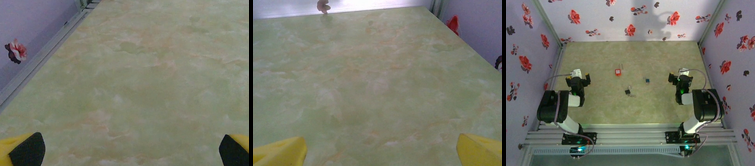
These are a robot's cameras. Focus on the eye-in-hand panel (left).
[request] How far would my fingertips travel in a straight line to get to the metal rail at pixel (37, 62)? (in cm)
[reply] About 27cm.
